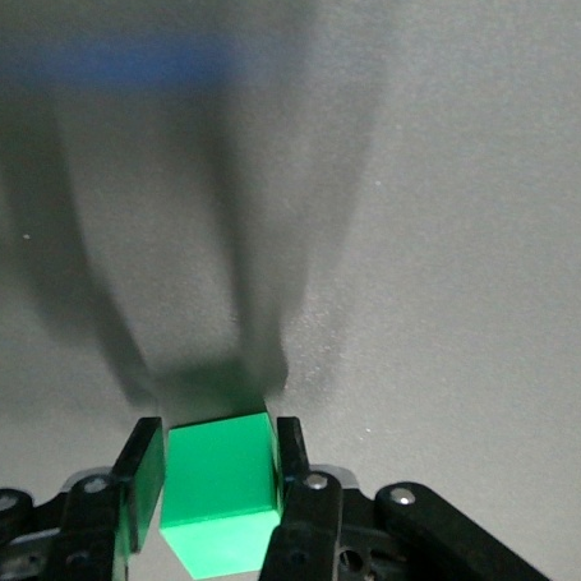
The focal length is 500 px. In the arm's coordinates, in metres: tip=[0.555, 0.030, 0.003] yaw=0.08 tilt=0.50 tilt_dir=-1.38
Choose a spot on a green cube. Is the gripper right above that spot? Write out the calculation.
Green cube: pixel (218, 492)
Spot straight below the gripper: (220, 467)
Error right in the image ≈ 0.000 m
Error up in the image ≈ 0.015 m, ignoring height (the point only appears below the landing spot because of the viewpoint)
Image right, in the arm's axes = (cos(yaw), sin(yaw)) = (cos(0.08), sin(0.08)) = (0.997, 0.080)
Image up, in the arm's axes = (-sin(yaw), cos(yaw)) = (-0.080, 0.997)
Move = error right × image right + error up × image up = 0.000 × (0.997, 0.080) + 0.015 × (-0.080, 0.997) = (-0.001, 0.015) m
Goal = tip + move = (0.555, 0.030) + (-0.001, 0.015) = (0.554, 0.045) m
Distance to move = √((-0.001)² + 0.015²) = 0.015 m
Lined up (within 0.02 m)? 0.015 < 0.02, so yes
